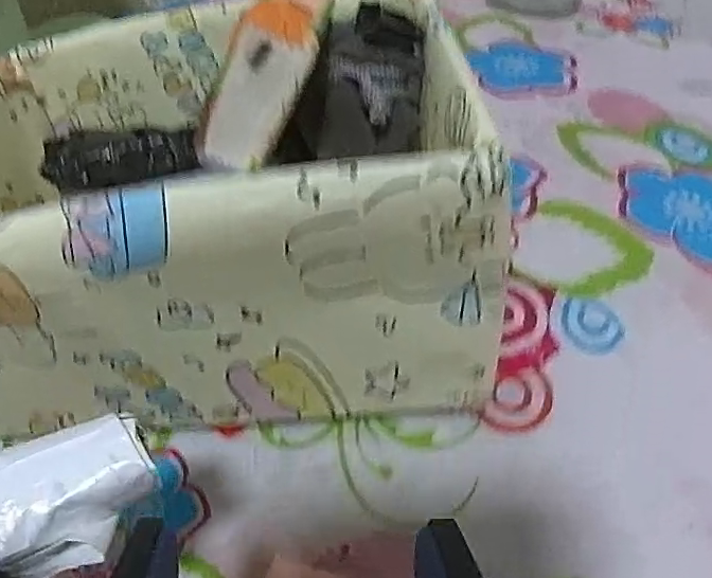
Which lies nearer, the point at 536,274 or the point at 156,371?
the point at 156,371

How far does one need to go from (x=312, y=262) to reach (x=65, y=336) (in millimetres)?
75

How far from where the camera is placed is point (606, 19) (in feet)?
1.559

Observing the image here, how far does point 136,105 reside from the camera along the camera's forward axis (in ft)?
0.913

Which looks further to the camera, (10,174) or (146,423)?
(10,174)

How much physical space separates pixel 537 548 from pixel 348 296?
0.093 metres

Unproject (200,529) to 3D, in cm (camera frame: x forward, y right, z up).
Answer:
(18.9, -4.8, -7.5)

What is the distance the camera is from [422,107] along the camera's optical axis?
231 millimetres

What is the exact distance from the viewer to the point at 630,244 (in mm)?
271

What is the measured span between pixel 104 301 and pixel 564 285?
17.6 cm

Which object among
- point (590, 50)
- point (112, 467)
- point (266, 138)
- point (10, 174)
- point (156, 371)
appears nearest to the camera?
point (112, 467)

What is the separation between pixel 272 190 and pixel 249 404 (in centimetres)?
8.1

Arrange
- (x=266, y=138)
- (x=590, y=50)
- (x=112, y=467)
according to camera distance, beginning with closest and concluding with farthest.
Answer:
1. (x=112, y=467)
2. (x=266, y=138)
3. (x=590, y=50)

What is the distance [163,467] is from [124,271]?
0.273 ft

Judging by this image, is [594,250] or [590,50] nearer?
[594,250]

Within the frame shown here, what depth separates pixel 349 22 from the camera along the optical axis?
0.227 meters

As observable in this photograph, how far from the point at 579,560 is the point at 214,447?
124 mm

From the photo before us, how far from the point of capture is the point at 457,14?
486 millimetres

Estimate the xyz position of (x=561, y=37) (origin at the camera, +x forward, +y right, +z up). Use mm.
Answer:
(445, 154, 189)

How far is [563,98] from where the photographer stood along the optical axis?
37.0 cm

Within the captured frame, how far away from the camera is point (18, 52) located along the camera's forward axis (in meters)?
0.259

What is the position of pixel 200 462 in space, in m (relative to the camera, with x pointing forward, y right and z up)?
(0.208, -0.052, -0.057)

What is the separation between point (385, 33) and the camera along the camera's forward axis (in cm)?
22.2
